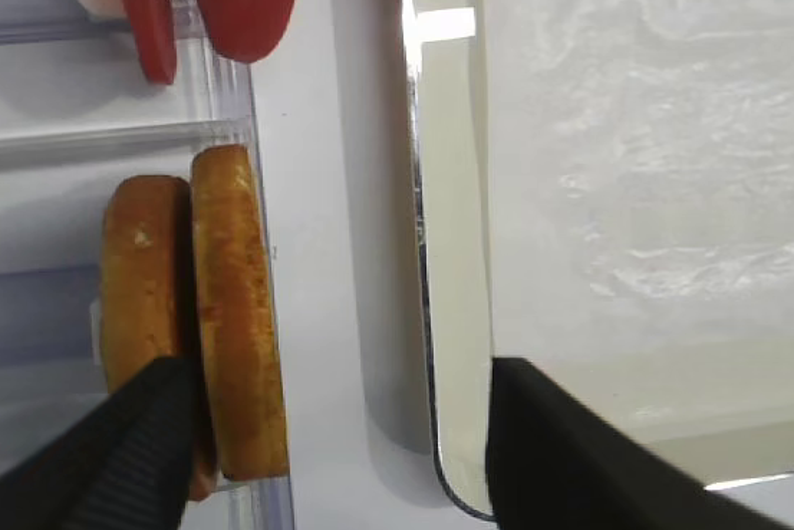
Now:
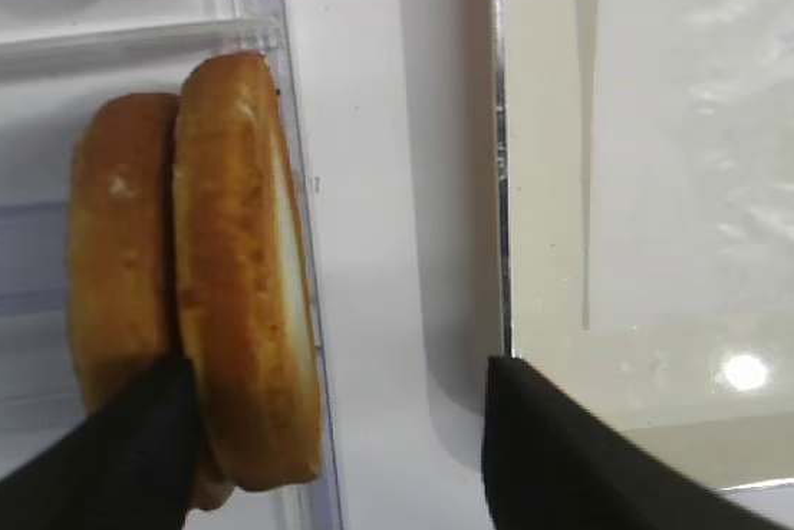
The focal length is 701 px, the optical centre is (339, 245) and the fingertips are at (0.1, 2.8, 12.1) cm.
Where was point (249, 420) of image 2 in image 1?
[248, 406]
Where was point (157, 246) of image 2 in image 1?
[170, 280]
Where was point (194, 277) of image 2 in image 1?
[211, 299]
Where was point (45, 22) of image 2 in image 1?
[56, 121]
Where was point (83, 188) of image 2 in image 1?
[113, 239]
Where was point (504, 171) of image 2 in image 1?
[422, 238]
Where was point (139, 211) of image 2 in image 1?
[156, 255]
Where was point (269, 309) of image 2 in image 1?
[267, 320]
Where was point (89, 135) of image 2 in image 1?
[114, 202]
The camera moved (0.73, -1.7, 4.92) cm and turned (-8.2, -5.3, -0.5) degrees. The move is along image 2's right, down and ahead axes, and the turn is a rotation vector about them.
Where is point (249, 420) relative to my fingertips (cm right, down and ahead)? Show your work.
In image 1: (248, 406)
Lens distortion: small
With the camera's turn undone = (248, 406) rotated by (8.2, 5.3, 0.5) degrees = (314, 302)
Parallax in y = 302 - 420 = -118 px
Pixels from centre = 302 - 245 = 57 px
Depth = (focal length * move down - pixels from centre * move ahead) / parallax = (701 * (-1.7) - 57 * 4.92) / (-118) = (-1191.7 - 280.44) / (-118) = -1472.14 / (-118) = 12.5 cm
Right of the camera = (x - centre x) * depth / focal length = (249 - 339) * 12.5 / 701 = -1.6 cm
Down from the camera = (y - centre y) * depth / focal length = (420 - 245) * 12.5 / 701 = 3.1 cm
From the fingertips = (right, down, depth) - fingertips = (-1.6, 3.1, 12.5) - (0.1, 2.8, 12.1) = (-1.7, 0.3, 0.4) cm
Between the fingers? yes
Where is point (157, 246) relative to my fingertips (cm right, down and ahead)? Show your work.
In image 1: (170, 280)
Lens distortion: small
With the camera's turn undone = (170, 280) rotated by (8.2, 5.3, 0.5) degrees = (237, 178)
Parallax in x = 237 - 157 = 80 px
Pixels from centre = 237 - 339 = -102 px
Depth = (focal length * move right - pixels from centre * move ahead) / parallax = (701 * 0.73 - (-102) * 4.92) / 80 = (511.73 - (-501.84)) / 80 = 1013.57 / 80 = 12.7 cm
Right of the camera = (x - centre x) * depth / focal length = (157 - 339) * 12.7 / 701 = -3.3 cm
Down from the camera = (y - centre y) * depth / focal length = (246 - 245) * 12.7 / 701 = 0.0 cm
From the fingertips = (right, down, depth) - fingertips = (-3.3, 0.0, 12.7) - (0.1, 2.8, 12.1) = (-3.4, -2.8, 0.6) cm
Between the fingers? no
